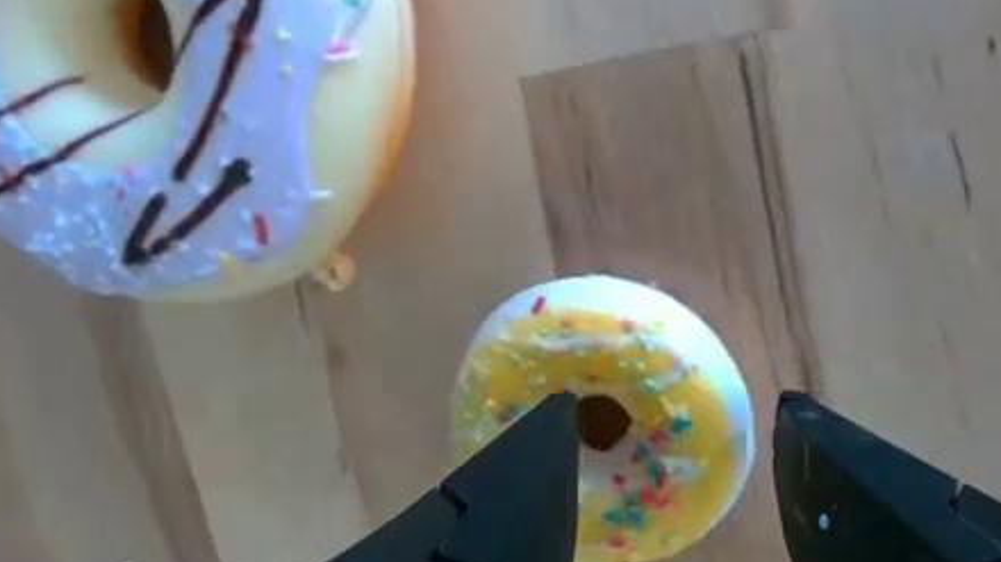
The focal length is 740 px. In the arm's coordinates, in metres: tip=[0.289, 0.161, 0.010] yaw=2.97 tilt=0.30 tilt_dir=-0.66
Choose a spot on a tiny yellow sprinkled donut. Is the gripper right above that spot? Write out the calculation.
Tiny yellow sprinkled donut: at (601, 449)
Spot straight below the gripper: (682, 418)
Gap right in the image ≈ -0.014 m
Gap up in the image ≈ -0.007 m
Image right, in the arm's axes = (cos(yaw), sin(yaw)) = (cos(2.97), sin(2.97)) = (-0.985, 0.171)
Image up, in the arm's axes = (-sin(yaw), cos(yaw)) = (-0.171, -0.985)
Move = gap right × image right + gap up × image up = -0.014 × (-0.985, 0.171) + (-0.007) × (-0.171, -0.985) = (0.015, 0.005) m
New position = tip + move = (0.289, 0.161) + (0.015, 0.005) = (0.304, 0.166) m
Length of the move = √(0.015² + 0.005²) = 0.016 m
Lined up (within 0.02 m)? 0.016 < 0.02, so yes
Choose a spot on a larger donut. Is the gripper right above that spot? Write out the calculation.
Larger donut: at (123, 69)
Spot straight below the gripper: (682, 418)
Gap right in the image ≈ -0.088 m
Gap up in the image ≈ 0.052 m
Image right, in the arm's axes = (cos(yaw), sin(yaw)) = (cos(2.97), sin(2.97)) = (-0.985, 0.171)
Image up, in the arm's axes = (-sin(yaw), cos(yaw)) = (-0.171, -0.985)
Move = gap right × image right + gap up × image up = -0.088 × (-0.985, 0.171) + 0.052 × (-0.171, -0.985) = (0.078, -0.066) m
New position = tip + move = (0.289, 0.161) + (0.078, -0.066) = (0.367, 0.095) m
Length of the move = √(0.078² + (-0.066)²) = 0.102 m
Lined up (within 0.02 m)? 0.102 ≥ 0.02, so no
